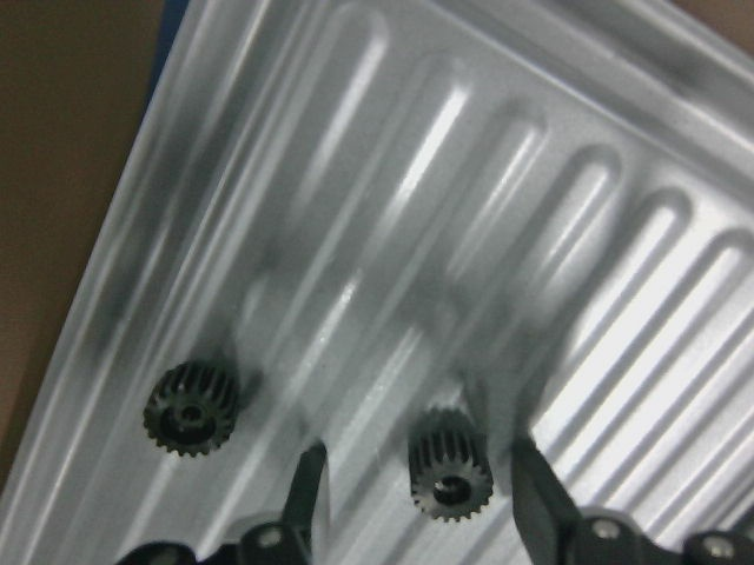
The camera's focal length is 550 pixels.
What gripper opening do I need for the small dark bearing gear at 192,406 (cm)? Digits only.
2.1
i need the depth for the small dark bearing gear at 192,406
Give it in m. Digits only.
0.137
